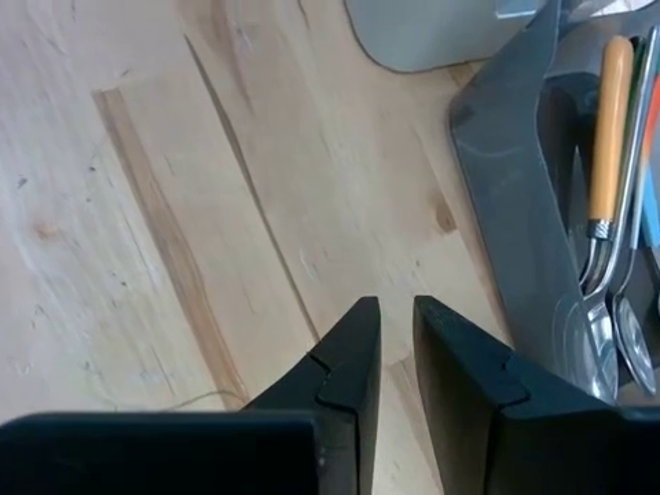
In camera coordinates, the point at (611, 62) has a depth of 21.5 cm.
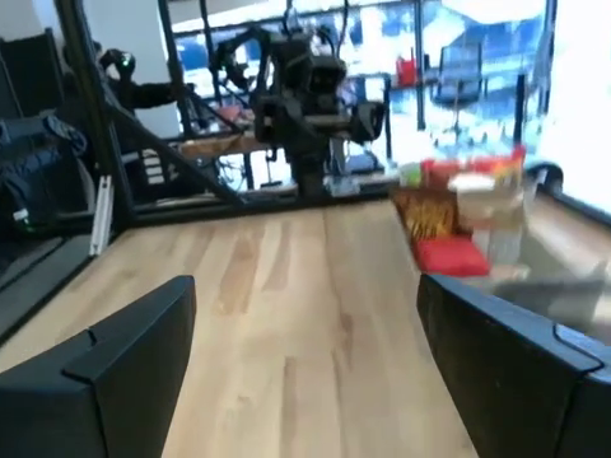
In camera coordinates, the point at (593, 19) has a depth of 368.2 cm.
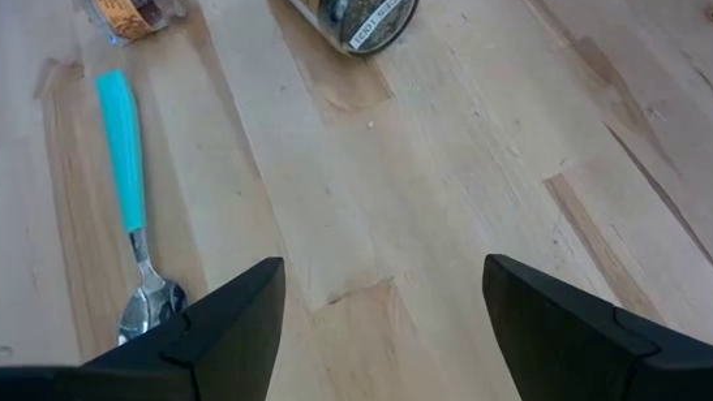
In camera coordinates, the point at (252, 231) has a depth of 22.7 cm.
